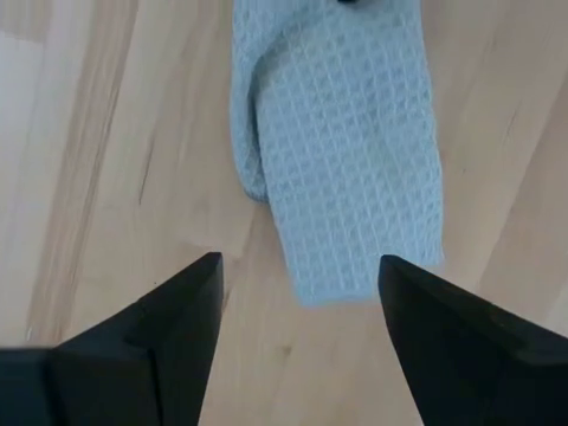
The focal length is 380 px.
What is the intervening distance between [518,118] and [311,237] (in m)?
0.132

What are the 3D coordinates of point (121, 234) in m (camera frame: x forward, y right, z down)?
(0.229, -0.099, 0.013)

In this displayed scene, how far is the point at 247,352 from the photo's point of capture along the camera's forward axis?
242 mm

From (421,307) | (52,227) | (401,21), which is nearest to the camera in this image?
(421,307)

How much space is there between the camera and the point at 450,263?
0.749 feet

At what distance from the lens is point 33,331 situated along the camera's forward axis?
24.2 centimetres

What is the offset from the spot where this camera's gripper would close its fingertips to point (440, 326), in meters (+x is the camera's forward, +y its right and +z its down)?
(-0.035, 0.024, 0.003)

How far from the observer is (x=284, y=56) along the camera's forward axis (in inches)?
7.52

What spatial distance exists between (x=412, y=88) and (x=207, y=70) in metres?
0.109

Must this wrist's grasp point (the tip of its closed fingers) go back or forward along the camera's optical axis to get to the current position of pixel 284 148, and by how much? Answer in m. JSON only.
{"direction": "forward", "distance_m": 0.088}

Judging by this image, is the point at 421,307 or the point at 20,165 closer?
the point at 421,307

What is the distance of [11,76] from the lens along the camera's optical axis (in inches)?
8.38

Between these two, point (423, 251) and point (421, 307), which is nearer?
point (421, 307)

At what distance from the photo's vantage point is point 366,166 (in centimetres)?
19.8

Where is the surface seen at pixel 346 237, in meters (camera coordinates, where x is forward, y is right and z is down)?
(0.200, 0.032, 0.013)

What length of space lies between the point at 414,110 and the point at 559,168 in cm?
9.5

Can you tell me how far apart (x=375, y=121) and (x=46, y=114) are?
0.186 meters

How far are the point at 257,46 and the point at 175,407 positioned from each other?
17.2 cm

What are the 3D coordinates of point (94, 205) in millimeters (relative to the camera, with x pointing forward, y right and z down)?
(226, -115, -5)

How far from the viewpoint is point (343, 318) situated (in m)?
0.237

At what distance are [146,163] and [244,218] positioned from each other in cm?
6.6

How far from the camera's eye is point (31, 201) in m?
0.226

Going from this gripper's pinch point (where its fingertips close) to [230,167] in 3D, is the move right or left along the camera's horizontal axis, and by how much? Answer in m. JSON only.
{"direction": "left", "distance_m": 0.037}

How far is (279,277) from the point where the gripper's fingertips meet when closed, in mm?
126

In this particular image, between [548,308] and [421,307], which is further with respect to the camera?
[548,308]

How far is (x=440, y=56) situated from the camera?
0.685ft

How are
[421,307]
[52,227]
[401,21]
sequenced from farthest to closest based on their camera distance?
[52,227], [401,21], [421,307]
